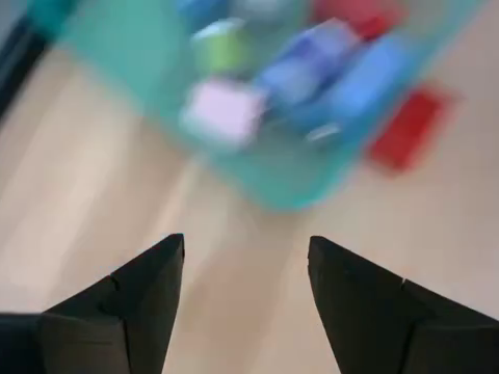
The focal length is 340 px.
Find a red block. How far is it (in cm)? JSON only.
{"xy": [398, 145], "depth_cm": 23.3}
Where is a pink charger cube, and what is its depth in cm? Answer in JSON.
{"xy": [222, 112], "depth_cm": 22.7}
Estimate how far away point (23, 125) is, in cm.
25.9
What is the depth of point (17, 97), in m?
0.265
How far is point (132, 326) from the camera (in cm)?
6.1
